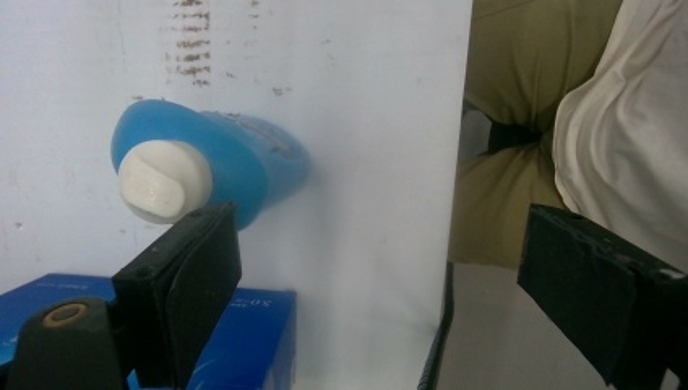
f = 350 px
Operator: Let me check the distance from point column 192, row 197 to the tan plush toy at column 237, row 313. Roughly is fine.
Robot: Not found.
